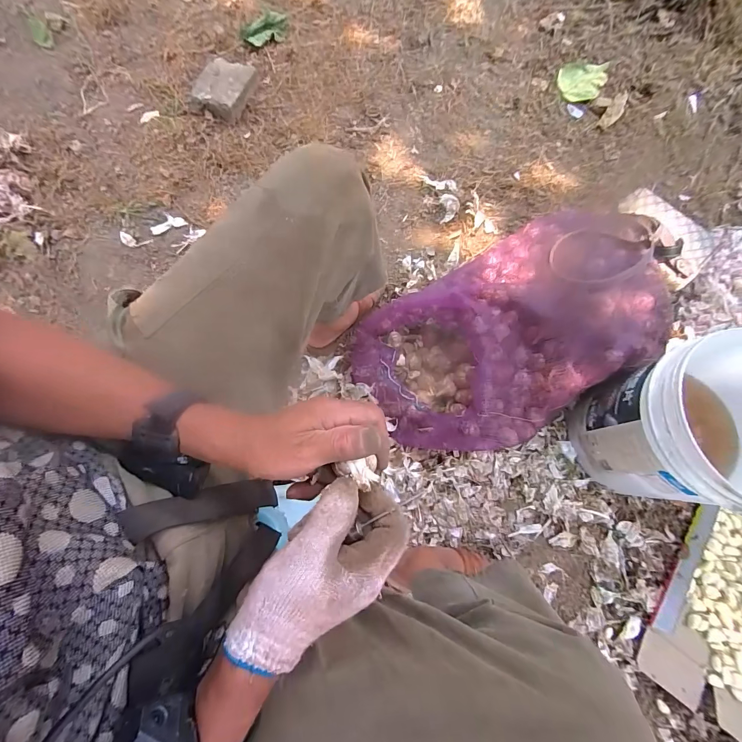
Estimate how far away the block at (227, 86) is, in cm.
97.7
